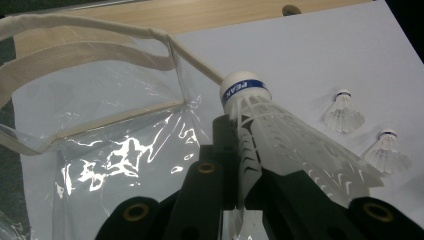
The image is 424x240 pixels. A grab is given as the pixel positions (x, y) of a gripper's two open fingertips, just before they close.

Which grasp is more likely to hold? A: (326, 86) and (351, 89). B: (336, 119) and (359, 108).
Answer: B

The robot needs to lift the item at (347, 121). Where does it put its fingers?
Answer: [[324, 111], [359, 109]]

